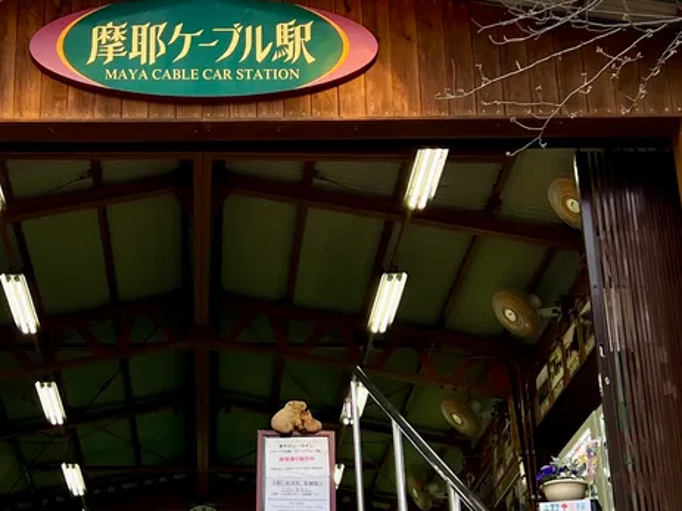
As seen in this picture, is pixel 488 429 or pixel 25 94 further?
pixel 488 429

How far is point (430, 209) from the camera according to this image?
12.0m

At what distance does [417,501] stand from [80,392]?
593 centimetres

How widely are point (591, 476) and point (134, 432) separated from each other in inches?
357

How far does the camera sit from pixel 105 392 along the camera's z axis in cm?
1745

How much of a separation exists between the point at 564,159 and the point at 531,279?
2.47 metres

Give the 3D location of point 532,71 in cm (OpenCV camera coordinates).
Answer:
(133, -130, 924)

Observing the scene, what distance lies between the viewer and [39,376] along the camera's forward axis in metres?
14.5

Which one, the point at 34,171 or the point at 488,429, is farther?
the point at 488,429

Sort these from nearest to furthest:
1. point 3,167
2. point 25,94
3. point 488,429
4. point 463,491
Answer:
point 463,491 → point 25,94 → point 3,167 → point 488,429

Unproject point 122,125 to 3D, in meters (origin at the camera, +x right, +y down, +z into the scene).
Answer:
(-1.58, -0.94, 8.94)

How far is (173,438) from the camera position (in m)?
20.1

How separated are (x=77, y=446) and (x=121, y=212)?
765 centimetres

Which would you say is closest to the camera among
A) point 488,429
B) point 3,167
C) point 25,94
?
point 25,94

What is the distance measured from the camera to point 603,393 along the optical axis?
9.03 m

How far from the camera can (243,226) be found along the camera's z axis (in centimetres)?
1320

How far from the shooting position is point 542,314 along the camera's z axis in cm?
1297

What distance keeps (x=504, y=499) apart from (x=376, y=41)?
301 inches

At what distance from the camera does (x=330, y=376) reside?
1670 centimetres

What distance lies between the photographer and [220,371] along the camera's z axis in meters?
17.4

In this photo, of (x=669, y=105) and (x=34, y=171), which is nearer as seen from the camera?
(x=669, y=105)

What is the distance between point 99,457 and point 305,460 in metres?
12.4

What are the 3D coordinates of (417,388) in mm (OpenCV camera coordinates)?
(1000, 1772, 16801)
